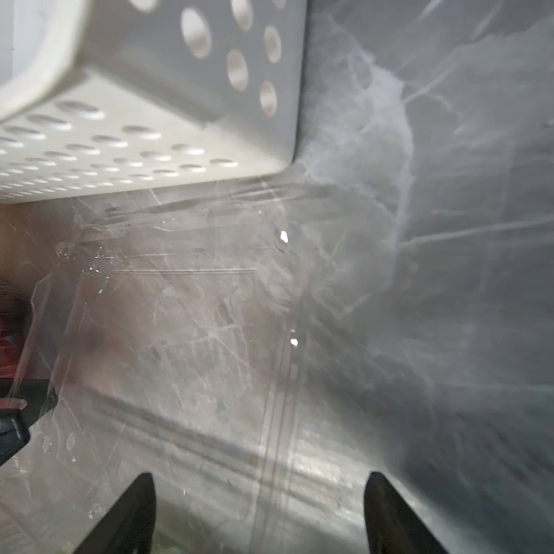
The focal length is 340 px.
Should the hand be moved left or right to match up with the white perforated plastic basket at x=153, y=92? Left.
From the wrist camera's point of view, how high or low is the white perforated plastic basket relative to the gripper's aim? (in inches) Up: 3.6 in.
